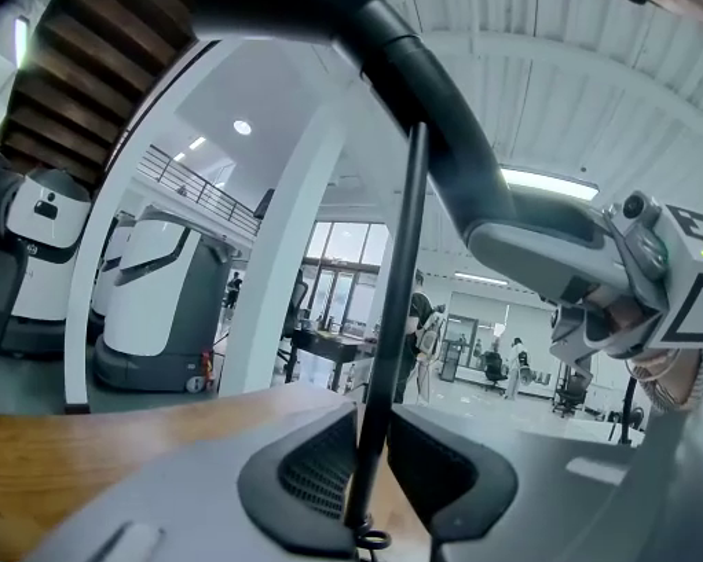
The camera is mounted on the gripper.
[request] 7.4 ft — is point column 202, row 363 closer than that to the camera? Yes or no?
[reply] yes
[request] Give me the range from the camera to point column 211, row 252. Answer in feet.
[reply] 4.1
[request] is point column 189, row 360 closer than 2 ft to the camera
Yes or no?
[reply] no
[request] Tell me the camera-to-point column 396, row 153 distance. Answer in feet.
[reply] 7.3
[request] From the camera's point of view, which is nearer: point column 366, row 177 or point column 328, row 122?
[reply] point column 328, row 122
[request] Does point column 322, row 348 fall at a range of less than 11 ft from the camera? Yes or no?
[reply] yes
